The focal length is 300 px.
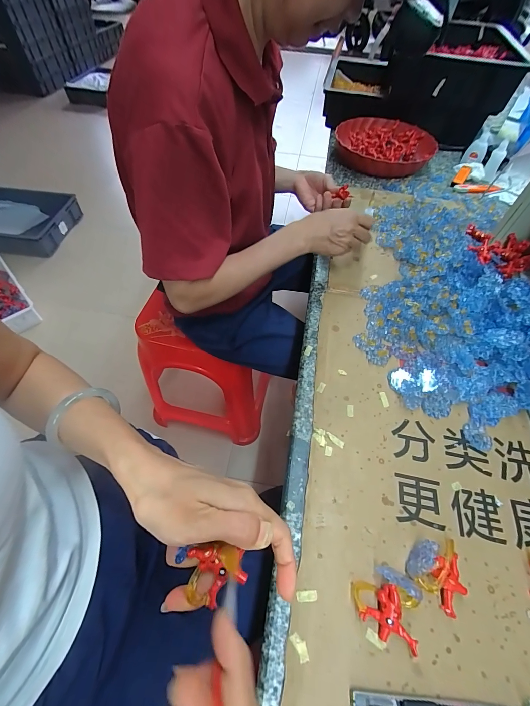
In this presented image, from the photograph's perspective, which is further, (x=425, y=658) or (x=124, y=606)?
(x=124, y=606)

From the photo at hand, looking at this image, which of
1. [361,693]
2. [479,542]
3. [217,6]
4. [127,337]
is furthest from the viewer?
[127,337]

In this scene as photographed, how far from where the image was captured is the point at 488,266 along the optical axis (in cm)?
47.9

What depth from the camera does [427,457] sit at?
347 millimetres

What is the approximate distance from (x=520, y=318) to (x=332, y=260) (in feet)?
0.950

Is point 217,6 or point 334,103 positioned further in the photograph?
point 334,103

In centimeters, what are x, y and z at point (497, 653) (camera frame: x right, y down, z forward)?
(20.2, 26.1, 25.7)

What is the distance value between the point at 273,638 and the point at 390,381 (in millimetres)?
299

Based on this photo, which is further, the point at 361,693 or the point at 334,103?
the point at 334,103

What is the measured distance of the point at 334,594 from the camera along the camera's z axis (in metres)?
0.273

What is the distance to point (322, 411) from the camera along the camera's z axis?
0.374m

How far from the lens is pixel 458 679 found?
24.6cm

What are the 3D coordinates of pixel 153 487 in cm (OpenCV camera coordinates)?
(-7.6, 9.1, 20.1)

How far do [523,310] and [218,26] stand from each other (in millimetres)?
526

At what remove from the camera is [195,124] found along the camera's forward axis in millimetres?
321

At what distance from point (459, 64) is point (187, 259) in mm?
850

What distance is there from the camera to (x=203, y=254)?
430 mm

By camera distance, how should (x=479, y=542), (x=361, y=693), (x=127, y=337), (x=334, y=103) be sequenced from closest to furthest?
(x=361, y=693), (x=479, y=542), (x=334, y=103), (x=127, y=337)

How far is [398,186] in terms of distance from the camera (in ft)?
2.281

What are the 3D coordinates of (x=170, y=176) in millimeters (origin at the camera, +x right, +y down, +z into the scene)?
(-112, -210, 353)

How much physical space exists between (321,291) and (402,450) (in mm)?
271

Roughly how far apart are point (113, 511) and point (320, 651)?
255 mm

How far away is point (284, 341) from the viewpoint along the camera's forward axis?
60.2cm
